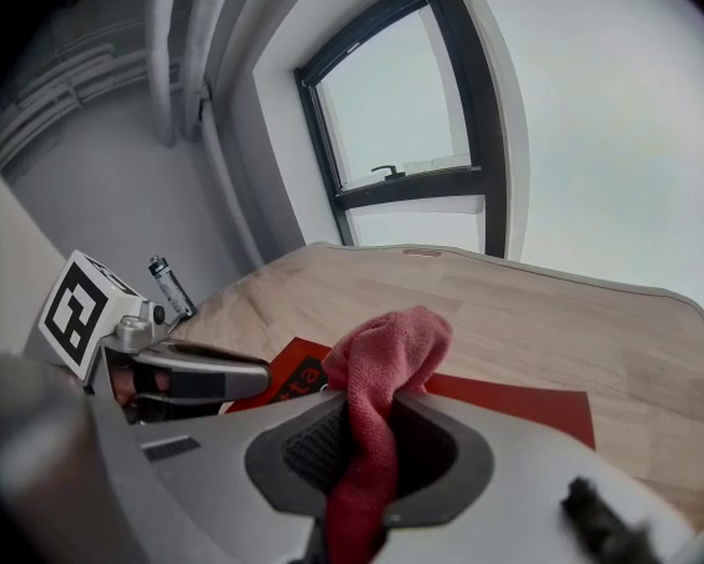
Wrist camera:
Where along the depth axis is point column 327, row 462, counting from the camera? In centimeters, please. 6.6 cm
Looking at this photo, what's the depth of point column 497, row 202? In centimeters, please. 49.9 cm
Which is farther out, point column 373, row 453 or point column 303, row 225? point column 303, row 225
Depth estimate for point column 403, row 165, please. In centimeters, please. 80.0 cm
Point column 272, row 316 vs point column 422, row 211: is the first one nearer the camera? yes
